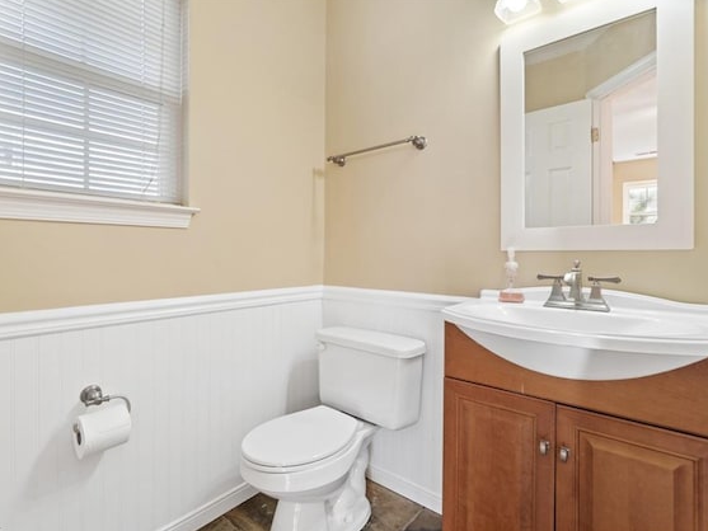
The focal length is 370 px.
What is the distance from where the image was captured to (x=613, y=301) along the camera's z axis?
1135 millimetres

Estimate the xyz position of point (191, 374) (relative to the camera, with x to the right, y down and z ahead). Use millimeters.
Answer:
(-641, 429, 1499)

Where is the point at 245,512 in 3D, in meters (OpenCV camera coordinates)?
(-0.46, 1.05, 1.61)

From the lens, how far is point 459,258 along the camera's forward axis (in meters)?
1.52

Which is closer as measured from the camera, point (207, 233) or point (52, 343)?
point (52, 343)

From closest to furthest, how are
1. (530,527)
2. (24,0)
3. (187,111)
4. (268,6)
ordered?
(530,527)
(24,0)
(187,111)
(268,6)

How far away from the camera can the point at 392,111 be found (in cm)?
175

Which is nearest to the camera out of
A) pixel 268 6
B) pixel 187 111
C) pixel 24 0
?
pixel 24 0

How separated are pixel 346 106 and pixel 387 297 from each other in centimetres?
101

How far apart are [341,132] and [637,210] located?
1357mm

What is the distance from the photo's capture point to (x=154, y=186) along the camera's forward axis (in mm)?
1446

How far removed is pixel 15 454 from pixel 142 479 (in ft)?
1.34

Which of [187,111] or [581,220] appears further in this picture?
[187,111]

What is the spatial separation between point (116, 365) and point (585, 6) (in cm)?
198

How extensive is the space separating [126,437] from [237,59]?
4.95 ft

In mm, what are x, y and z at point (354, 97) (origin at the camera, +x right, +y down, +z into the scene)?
(2, -856, 1899)

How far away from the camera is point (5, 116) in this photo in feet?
3.68

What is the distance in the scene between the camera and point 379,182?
1.79m

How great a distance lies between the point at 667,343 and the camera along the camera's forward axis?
0.75 m

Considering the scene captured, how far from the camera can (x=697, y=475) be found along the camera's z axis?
762mm

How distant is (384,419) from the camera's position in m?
1.49

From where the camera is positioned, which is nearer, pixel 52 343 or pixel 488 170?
pixel 52 343

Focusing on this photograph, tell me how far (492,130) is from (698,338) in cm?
97
